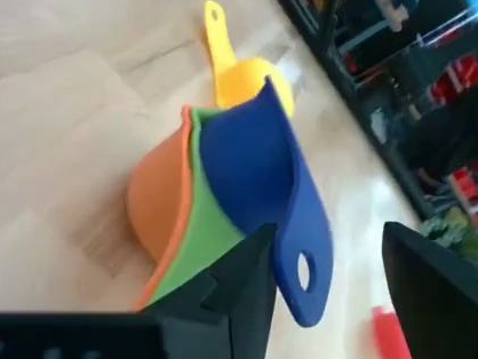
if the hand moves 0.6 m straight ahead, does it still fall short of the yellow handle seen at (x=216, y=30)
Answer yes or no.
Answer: no
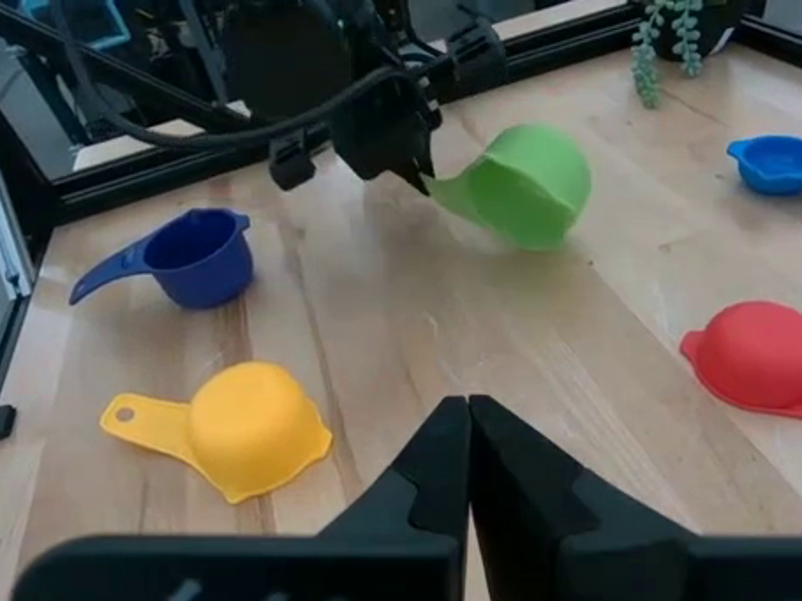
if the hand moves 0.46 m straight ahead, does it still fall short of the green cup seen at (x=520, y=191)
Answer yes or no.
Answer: no
